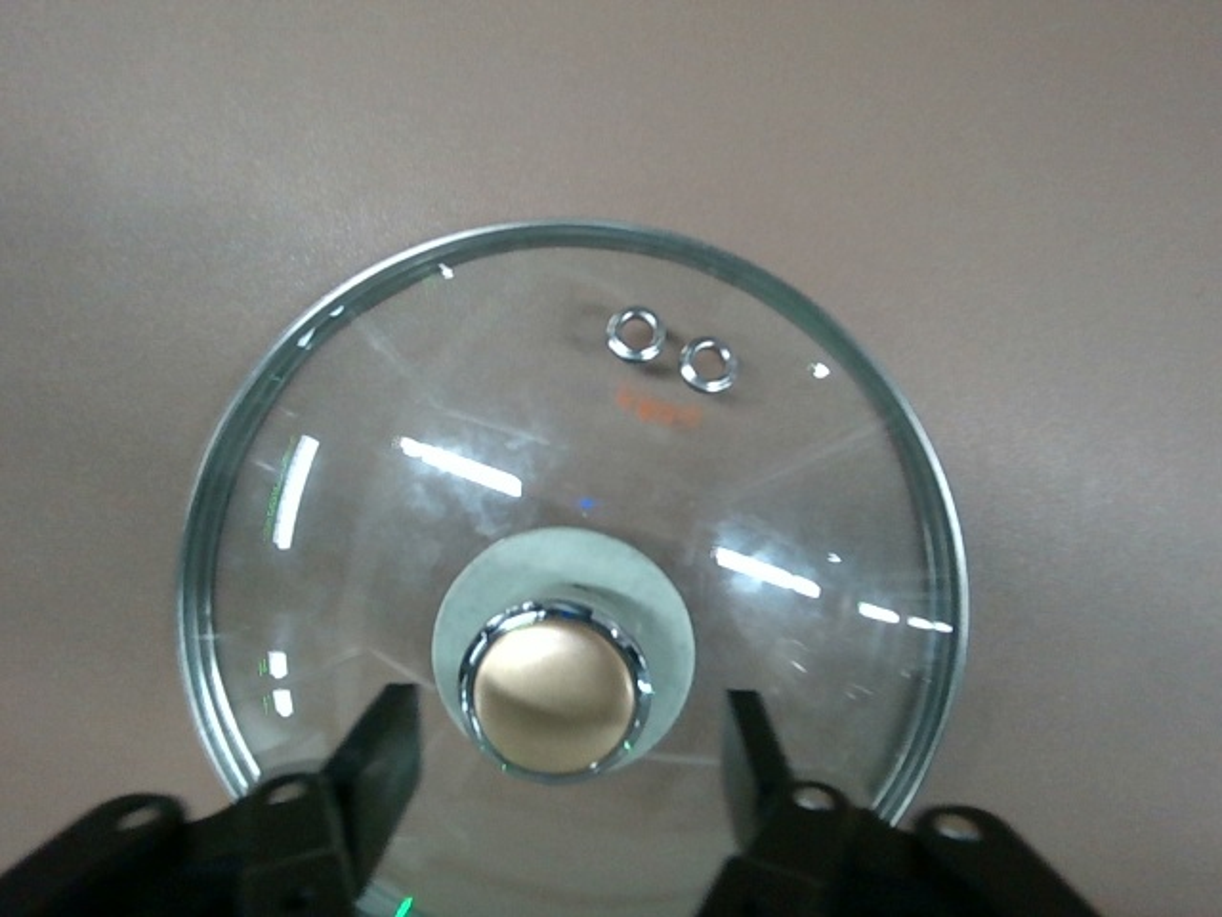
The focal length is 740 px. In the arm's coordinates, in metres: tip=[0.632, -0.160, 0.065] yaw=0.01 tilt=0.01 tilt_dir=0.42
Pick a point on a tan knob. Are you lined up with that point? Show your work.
Tan knob: at (558, 692)
Spot straight below the gripper: (571, 738)
Gap right in the image ≈ -0.003 m
Gap up in the image ≈ 0.011 m
Image right, in the arm's axes = (cos(yaw), sin(yaw)) = (cos(0.01), sin(0.01)) = (1.000, 0.010)
Image up, in the arm's axes = (-sin(yaw), cos(yaw)) = (-0.010, 1.000)
Move = gap right × image right + gap up × image up = -0.003 × (1.000, 0.010) + 0.011 × (-0.010, 1.000) = (-0.003, 0.011) m
Goal = tip + move = (0.632, -0.160) + (-0.003, 0.011) = (0.629, -0.149) m
Length of the move = √((-0.003)² + 0.011²) = 0.011 m
Lined up (within 0.02 m)? 0.011 < 0.02, so yes
